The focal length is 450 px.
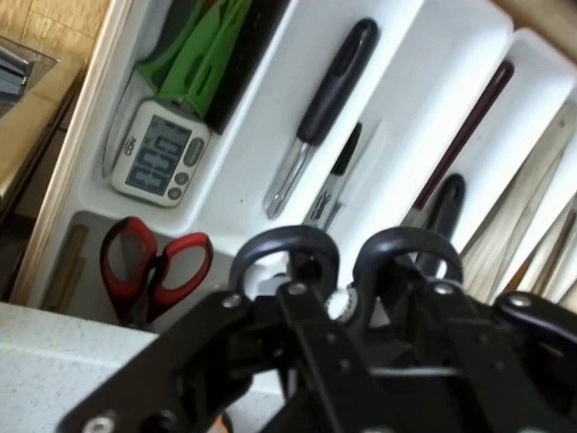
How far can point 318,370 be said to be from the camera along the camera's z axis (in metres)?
0.087

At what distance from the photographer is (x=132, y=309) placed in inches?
15.46

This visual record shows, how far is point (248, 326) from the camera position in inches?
4.43

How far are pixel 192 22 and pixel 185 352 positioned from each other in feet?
0.980

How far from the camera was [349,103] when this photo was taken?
15.33 inches

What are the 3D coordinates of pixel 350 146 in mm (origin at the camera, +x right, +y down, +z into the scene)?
(57, -65, 418)

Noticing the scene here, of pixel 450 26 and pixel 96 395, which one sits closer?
pixel 96 395

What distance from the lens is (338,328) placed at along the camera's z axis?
0.101m

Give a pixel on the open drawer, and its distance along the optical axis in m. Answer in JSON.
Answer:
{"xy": [75, 144], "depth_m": 0.277}

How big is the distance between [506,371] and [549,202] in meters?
0.494

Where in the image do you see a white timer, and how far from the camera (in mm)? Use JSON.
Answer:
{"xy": [157, 150], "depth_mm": 360}

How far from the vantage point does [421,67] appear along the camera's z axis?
418 millimetres

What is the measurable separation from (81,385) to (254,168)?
0.228 m

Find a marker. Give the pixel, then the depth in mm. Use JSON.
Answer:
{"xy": [328, 199], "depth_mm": 446}

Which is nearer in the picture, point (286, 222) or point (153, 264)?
point (153, 264)

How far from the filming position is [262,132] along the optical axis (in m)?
0.398

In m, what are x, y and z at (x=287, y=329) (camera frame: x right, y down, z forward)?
(0.000, 0.028, 0.112)

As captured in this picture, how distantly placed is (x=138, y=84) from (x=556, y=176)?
0.449 meters

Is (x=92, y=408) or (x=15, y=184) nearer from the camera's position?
(x=92, y=408)

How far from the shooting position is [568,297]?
59.0 centimetres
